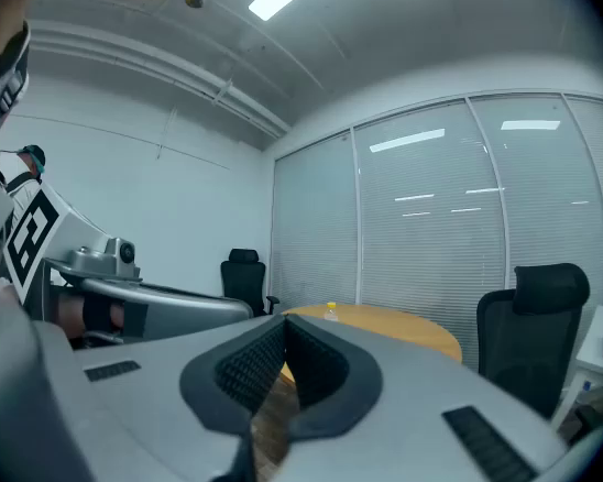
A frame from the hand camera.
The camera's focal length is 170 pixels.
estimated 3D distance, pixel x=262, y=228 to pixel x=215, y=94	1.72 m
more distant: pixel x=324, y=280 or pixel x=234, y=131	Pixel x=234, y=131
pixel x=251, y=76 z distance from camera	1.73 m
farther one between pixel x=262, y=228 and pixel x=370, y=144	Pixel x=262, y=228
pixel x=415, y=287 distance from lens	1.12 m
